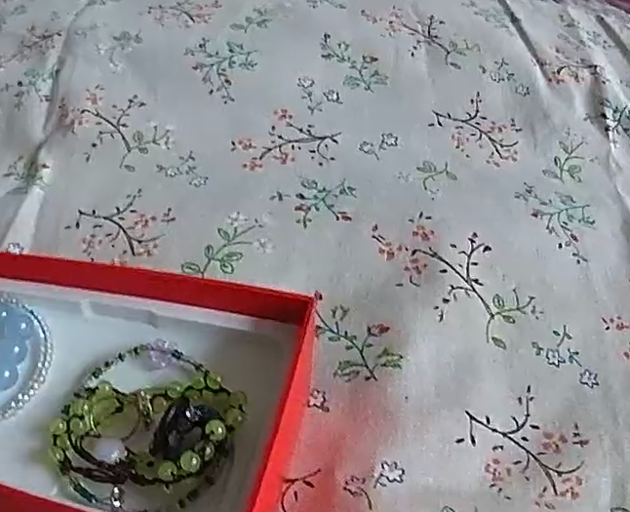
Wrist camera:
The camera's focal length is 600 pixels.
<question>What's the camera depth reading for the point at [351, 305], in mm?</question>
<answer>274 millimetres</answer>
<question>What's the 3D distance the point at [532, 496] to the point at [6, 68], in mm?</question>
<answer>424 millimetres</answer>
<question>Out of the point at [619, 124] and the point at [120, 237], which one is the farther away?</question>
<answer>the point at [619, 124]</answer>
